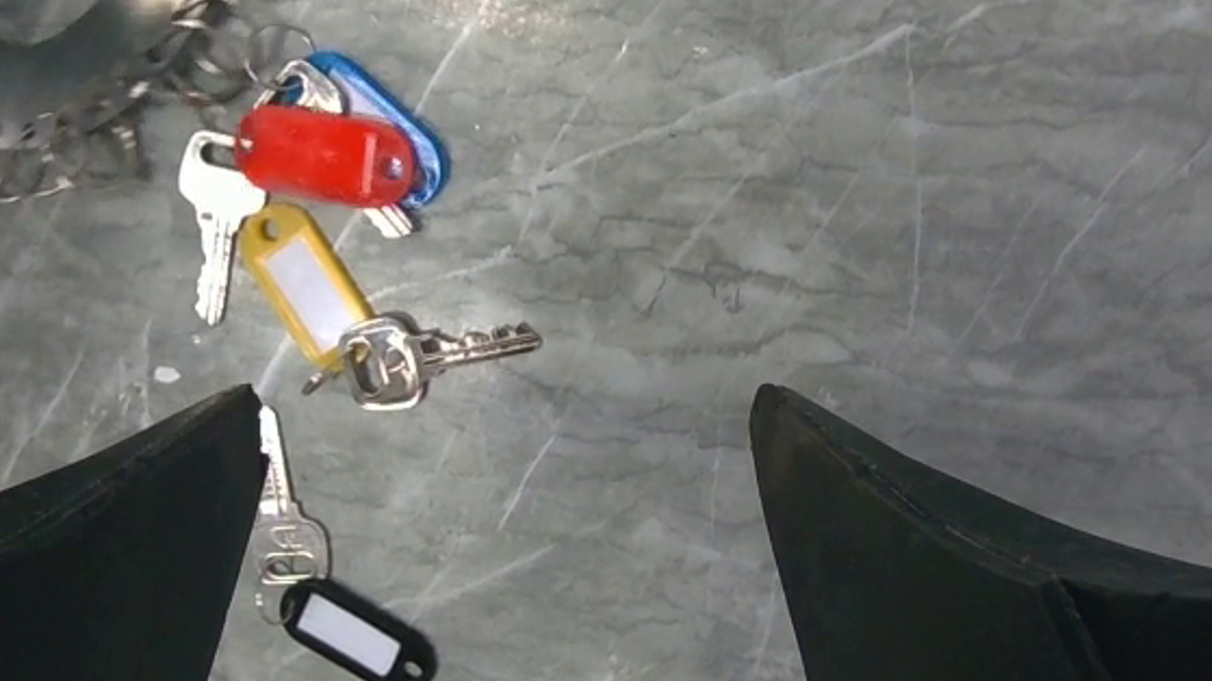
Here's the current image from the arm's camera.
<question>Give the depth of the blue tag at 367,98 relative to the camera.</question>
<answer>21.5 cm</answer>
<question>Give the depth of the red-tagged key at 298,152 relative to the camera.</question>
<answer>21.4 cm</answer>
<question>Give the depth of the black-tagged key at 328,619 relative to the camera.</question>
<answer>24.4 cm</answer>
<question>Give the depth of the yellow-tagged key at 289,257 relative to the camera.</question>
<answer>22.7 cm</answer>
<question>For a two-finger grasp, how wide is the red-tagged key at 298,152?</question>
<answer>2.1 cm</answer>
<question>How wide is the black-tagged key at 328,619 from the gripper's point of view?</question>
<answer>2.2 cm</answer>
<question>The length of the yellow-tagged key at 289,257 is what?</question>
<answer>3.9 cm</answer>
